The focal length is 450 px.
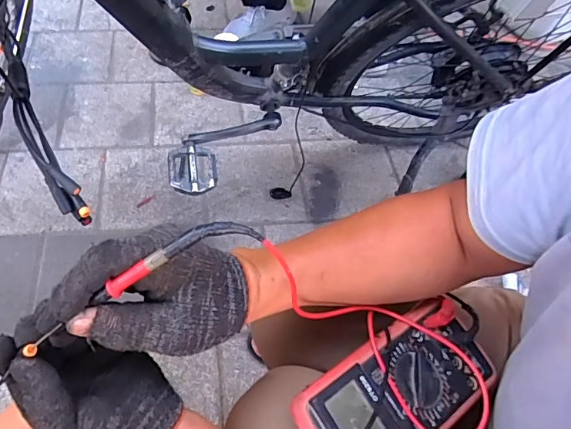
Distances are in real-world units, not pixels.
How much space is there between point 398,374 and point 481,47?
0.731 m

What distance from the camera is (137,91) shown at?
122.3 cm

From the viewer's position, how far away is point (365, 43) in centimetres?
79.5

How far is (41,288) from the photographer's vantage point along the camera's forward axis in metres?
0.915

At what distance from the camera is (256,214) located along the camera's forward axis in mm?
1082

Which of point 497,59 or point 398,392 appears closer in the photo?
point 398,392

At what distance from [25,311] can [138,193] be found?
355 millimetres

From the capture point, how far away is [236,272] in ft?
1.148

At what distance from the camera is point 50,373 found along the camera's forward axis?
31.4cm

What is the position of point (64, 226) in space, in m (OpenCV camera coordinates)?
(-0.505, 0.028, 0.979)

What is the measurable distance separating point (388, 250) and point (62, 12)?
4.474ft

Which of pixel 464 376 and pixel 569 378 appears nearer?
pixel 569 378

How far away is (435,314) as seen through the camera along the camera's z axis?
441 millimetres

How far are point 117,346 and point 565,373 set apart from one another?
0.278 meters

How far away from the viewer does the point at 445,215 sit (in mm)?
423

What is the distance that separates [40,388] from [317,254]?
231 mm

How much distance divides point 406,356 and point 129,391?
23.4 centimetres

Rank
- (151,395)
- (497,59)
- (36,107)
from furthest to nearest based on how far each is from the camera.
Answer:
(36,107), (497,59), (151,395)

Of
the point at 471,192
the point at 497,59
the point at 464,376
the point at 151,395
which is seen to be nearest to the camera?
the point at 151,395

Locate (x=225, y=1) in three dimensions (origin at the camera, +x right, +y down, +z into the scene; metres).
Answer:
(-0.206, -0.724, 1.475)

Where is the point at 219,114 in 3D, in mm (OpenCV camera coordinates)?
(-186, -277, 1222)

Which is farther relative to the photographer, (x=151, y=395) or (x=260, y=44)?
(x=260, y=44)

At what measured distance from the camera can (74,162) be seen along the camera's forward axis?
1073 millimetres
